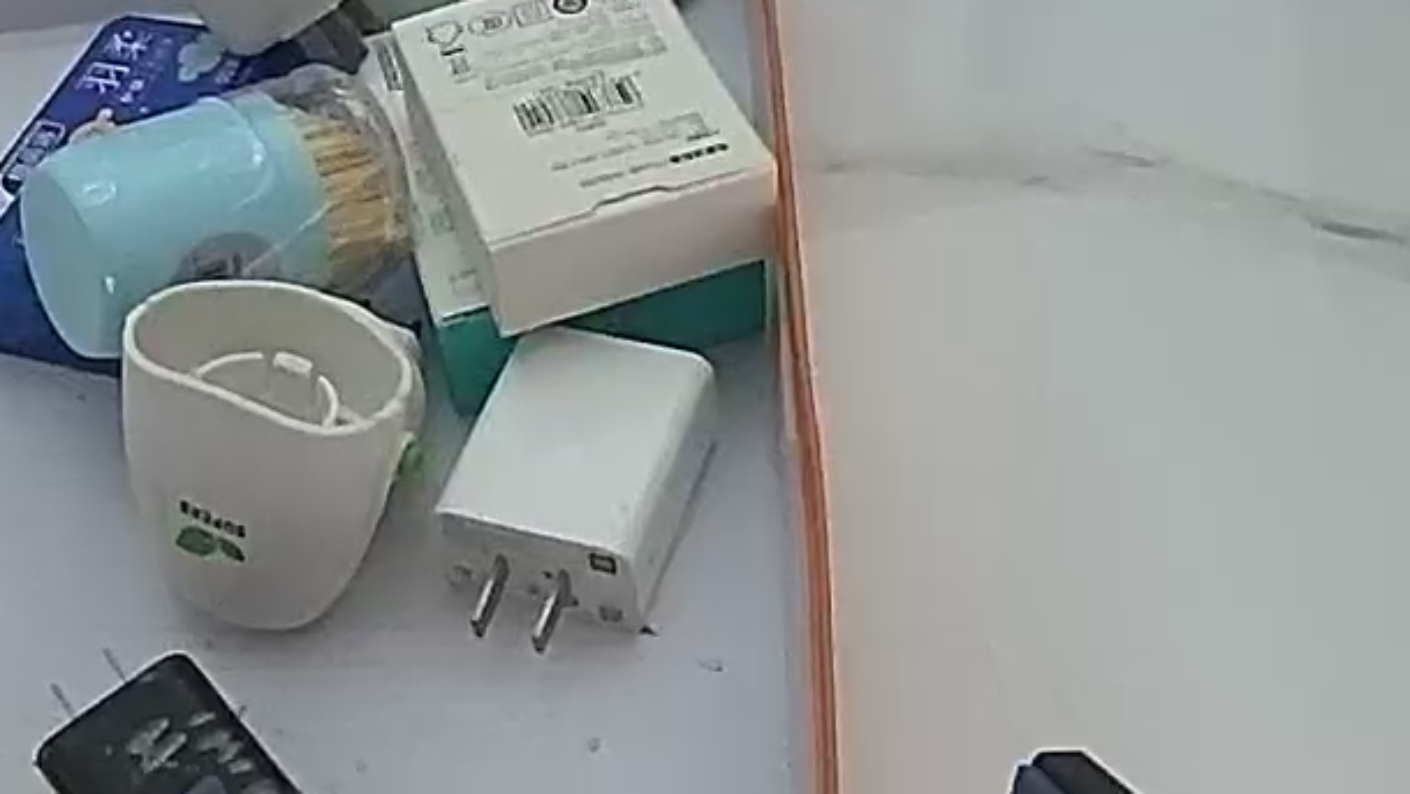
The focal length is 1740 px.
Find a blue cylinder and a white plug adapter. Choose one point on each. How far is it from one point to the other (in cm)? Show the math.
Blue cylinder: at (170, 216), depth ≈ 31.4 cm
White plug adapter: at (586, 484), depth ≈ 31.5 cm
Offset in the image plane ≈ 9.2 cm
Depth offset = 31.5 − 31.4 = 0.1 cm
Distance = √(offset in the image plane² + depth offset²) = √(9.2² + 0.1²) = 9.2 cm
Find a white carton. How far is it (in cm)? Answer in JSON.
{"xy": [586, 123], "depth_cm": 33.4}
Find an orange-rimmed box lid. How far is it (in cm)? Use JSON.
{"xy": [806, 519], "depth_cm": 29.1}
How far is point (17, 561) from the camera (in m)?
0.347
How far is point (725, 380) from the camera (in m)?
0.360
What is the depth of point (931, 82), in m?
0.426
